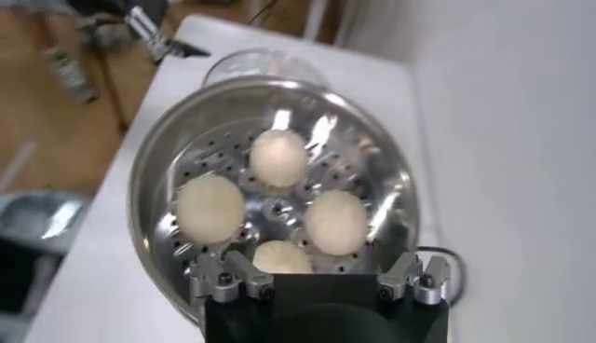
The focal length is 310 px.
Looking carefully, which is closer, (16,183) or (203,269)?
(203,269)

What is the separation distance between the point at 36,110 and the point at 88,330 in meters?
1.482

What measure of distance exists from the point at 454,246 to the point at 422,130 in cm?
28.6

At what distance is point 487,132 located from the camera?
1.616 feet

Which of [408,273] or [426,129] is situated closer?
[408,273]

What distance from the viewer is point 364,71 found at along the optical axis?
0.773 m

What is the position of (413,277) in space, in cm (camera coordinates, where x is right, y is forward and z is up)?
(6.0, 16.3, -5.6)

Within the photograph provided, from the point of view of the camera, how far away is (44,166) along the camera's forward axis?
1286 millimetres

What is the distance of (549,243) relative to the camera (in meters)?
0.359

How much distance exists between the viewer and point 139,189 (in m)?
0.290

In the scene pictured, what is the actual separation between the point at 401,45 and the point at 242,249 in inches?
32.39

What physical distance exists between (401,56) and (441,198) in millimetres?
499

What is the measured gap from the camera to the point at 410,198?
12.97 inches

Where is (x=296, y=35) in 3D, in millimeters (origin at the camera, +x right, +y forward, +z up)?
(-33, 2045, 919)

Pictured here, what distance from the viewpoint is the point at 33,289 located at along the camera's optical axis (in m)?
0.808

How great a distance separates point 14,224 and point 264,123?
3.303ft

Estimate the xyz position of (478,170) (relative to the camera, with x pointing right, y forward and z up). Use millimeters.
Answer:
(292, 501, 4)

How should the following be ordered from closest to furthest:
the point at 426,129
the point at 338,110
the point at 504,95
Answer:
the point at 338,110
the point at 504,95
the point at 426,129

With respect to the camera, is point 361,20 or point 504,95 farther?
point 361,20

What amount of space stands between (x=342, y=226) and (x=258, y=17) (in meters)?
2.093

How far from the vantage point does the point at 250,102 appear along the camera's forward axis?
404 millimetres

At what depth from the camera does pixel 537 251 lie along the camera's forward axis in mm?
372

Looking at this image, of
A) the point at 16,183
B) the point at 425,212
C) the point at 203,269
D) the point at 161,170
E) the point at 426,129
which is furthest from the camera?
the point at 16,183
